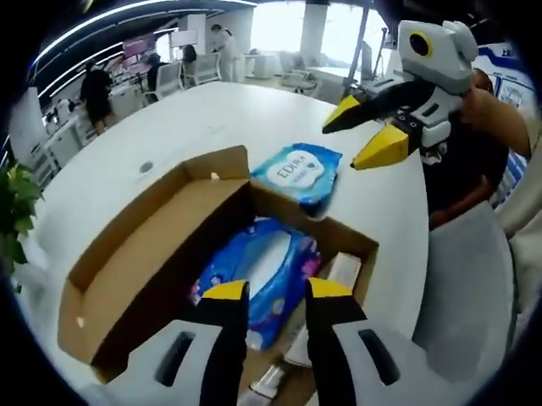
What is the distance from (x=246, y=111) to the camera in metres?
0.534

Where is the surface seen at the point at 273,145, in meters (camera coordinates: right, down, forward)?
(-0.011, -0.131, 0.401)

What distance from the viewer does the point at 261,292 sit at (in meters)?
0.143

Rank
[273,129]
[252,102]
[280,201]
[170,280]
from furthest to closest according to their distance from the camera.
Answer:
1. [252,102]
2. [273,129]
3. [280,201]
4. [170,280]

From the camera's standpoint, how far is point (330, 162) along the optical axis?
1.026 ft

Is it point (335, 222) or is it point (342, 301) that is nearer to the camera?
point (342, 301)

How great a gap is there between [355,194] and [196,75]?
2.938 meters

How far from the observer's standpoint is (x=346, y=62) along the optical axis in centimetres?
302.5

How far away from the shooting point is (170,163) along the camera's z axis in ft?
1.117

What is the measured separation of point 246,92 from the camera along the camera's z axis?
2.270 feet

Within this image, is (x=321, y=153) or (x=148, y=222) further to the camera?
(x=321, y=153)

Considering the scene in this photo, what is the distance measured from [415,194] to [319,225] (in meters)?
0.330

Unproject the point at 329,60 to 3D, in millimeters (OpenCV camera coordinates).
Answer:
(1118, -3079, 2886)

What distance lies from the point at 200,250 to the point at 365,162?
16.3 cm

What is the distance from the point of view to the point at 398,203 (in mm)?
310

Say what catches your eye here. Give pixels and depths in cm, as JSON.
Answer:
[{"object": "white desk", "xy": [169, 127], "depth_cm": 45.7}, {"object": "blue soft pack", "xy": [271, 278], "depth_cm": 15.4}, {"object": "shoe box", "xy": [161, 254], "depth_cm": 13.3}]

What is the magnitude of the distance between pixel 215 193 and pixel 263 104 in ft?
1.717

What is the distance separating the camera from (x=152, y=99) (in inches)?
64.73
